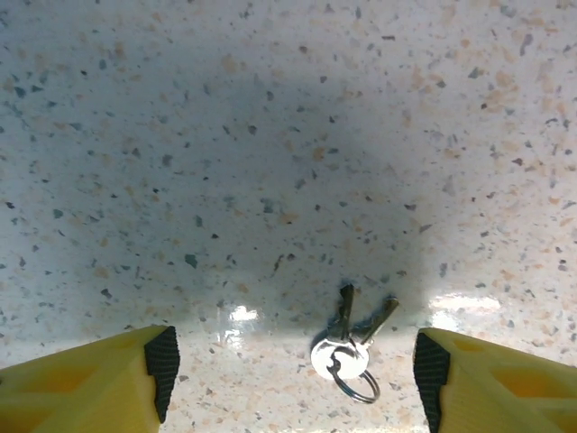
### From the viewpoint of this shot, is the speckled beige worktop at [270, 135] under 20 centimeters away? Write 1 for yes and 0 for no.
1

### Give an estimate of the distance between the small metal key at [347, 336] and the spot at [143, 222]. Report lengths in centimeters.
Around 6.9 centimeters.

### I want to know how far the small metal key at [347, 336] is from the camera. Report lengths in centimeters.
Estimated at 10.7 centimeters.

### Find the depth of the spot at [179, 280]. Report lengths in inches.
It's roughly 4.0 inches from the lens.

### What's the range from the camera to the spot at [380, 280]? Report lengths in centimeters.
I'd estimate 10.3 centimeters.

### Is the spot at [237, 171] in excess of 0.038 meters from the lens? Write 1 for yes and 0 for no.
1

